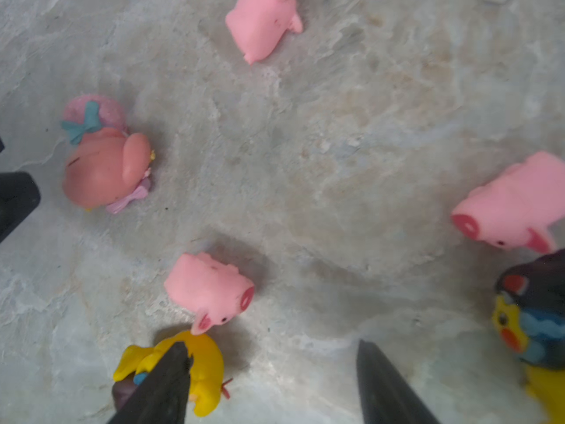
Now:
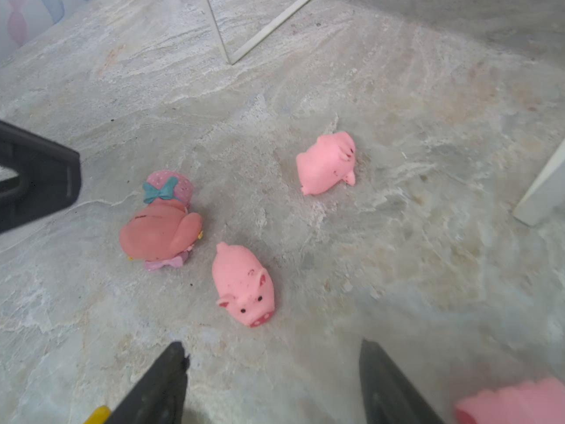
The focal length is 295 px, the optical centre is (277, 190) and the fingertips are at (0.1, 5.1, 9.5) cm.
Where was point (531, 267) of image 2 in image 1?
[505, 51]
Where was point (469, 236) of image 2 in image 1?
[438, 41]
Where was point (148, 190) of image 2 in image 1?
[70, 128]
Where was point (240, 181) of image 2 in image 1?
[173, 77]
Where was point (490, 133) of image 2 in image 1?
out of view
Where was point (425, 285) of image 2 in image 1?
[402, 112]
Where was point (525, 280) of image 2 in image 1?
[500, 67]
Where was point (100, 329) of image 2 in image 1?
[95, 285]
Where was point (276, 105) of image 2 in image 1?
out of view
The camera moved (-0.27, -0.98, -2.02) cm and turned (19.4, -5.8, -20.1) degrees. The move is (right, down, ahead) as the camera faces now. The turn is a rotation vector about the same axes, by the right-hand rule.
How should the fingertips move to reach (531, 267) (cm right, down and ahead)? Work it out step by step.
In image 1: (505, 51)
Lens distortion: small
With the camera's turn undone = (505, 51) rotated by (-19.4, 5.8, 20.1) degrees = (561, 243)
Disparity in x = 561 - 531 = 30 px
Pixels from centre = 561 - 277 = 284 px
Depth = (focal length * move right - pixels from centre * move ahead) / disparity = (295 * (-0.27) - 284 * (-2.02)) / 30 = (-79.65 - (-573.68)) / 30 = 494.03 / 30 = 16.5 cm
Right of the camera: about 14.3 cm
Down from the camera: about 4.0 cm
Offset = (right, down, depth) - fingertips = (14.3, 4.0, 16.5) - (0.1, 5.1, 9.5) = (14.2, -1.1, 7.0) cm
Between the fingers? no
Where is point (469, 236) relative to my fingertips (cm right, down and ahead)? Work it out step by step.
In image 1: (438, 41)
Lens distortion: small, but non-square pixels can throw off triangulation
Estimated depth: about 18.0 cm
Right of the camera: about 11.8 cm
Down from the camera: about 2.6 cm
Offset = (right, down, depth) - fingertips = (11.8, 2.6, 18.0) - (0.1, 5.1, 9.5) = (11.7, -2.5, 8.5) cm
Between the fingers? no
